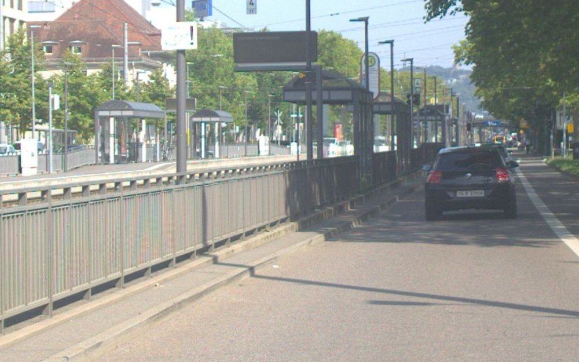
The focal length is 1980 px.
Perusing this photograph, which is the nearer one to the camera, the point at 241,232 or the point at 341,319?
the point at 341,319

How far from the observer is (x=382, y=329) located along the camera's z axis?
54.4 feet

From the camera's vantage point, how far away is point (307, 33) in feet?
130

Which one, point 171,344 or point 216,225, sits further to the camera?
point 216,225

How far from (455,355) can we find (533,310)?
4057mm

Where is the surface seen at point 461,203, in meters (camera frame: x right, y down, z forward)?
(3.27, 0.43, 37.81)

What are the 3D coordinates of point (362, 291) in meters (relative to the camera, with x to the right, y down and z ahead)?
(0.76, 1.14, 20.73)

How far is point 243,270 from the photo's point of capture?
21.8 m

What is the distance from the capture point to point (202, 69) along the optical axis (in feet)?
72.7

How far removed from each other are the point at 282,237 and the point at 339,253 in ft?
2.88

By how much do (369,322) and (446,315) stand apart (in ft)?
3.48

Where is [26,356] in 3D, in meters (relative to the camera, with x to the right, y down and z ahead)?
(-1.71, 1.13, 12.86)

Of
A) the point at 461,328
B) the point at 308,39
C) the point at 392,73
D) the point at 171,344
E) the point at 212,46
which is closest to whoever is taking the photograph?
the point at 171,344

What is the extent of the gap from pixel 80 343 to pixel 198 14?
8.87 metres

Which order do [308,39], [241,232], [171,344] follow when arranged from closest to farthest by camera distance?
[171,344]
[241,232]
[308,39]

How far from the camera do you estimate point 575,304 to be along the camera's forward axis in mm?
19501

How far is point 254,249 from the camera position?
2486cm

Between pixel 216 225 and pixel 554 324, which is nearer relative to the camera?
pixel 554 324

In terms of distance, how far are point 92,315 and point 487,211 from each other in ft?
77.8

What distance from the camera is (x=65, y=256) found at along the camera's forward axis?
14.7m

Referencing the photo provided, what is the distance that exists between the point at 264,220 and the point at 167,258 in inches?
297

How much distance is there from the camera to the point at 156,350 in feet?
46.7

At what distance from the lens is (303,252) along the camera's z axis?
1021 inches
